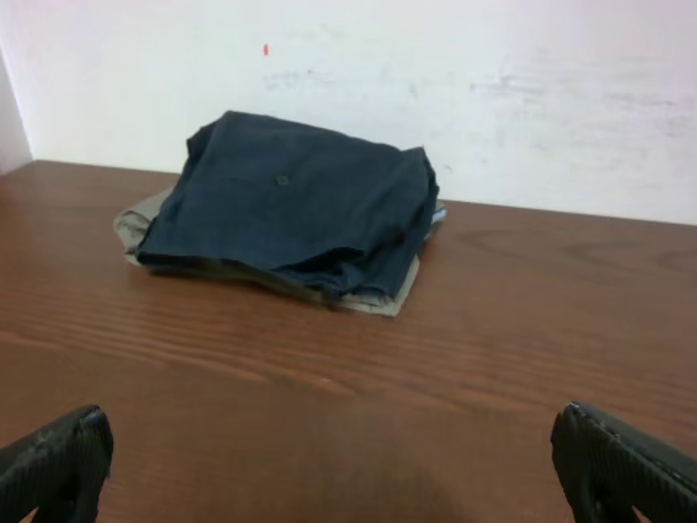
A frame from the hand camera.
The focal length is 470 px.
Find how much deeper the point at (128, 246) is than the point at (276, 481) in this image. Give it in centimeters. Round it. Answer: 16 centimeters
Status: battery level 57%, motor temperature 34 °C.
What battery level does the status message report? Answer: The battery level is reported as 57%.
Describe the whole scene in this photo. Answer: A small stack of folded cloth, with a dark navy piece on top of a greyish-beige one, sits on a brown wood-grain surface. Behind it is a white wall with some scuffs and a small red mark. Two dark gripper fingers reach in from the lower left and lower right corners.
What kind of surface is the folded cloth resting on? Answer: A brown wood-grain surface
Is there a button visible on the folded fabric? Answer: Yes, there is a button on the folded fabric.
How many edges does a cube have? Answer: Twelve edges
